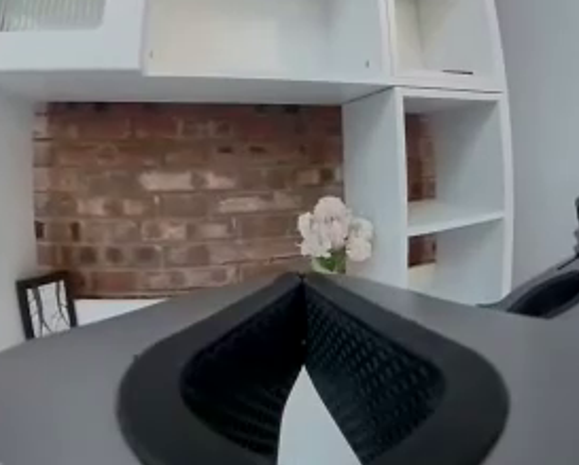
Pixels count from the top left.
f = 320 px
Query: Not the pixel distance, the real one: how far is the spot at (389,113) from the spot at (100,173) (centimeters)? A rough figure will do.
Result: 63 centimeters
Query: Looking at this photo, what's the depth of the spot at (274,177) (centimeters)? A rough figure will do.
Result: 77 centimeters
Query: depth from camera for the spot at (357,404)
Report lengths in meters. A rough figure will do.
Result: 0.10 meters
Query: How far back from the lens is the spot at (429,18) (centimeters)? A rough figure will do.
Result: 65 centimeters
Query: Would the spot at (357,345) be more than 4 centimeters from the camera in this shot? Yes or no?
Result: yes
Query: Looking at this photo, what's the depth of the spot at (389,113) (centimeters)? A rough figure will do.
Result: 52 centimeters
